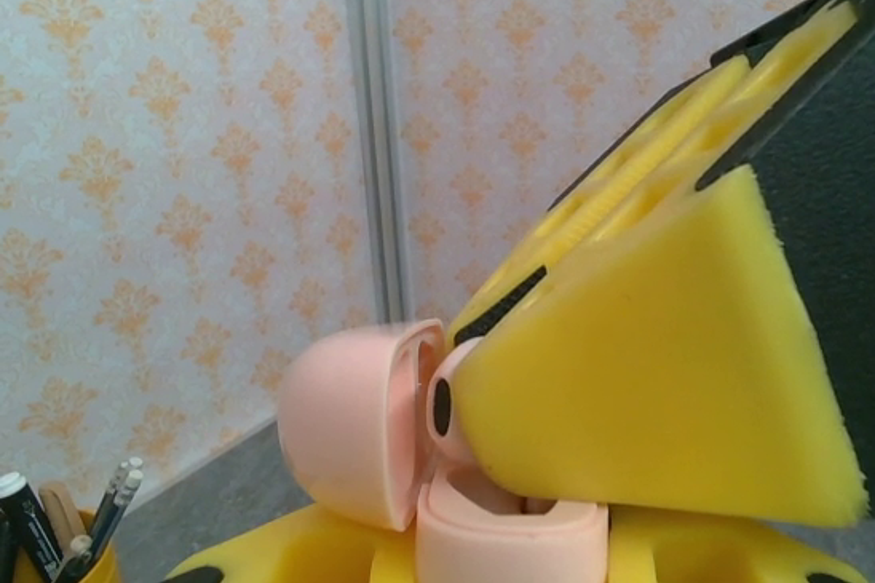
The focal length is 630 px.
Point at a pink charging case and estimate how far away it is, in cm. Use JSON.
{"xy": [353, 393], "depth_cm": 6.2}
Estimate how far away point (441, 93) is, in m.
0.76
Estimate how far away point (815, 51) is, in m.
0.07
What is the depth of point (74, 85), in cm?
49.8
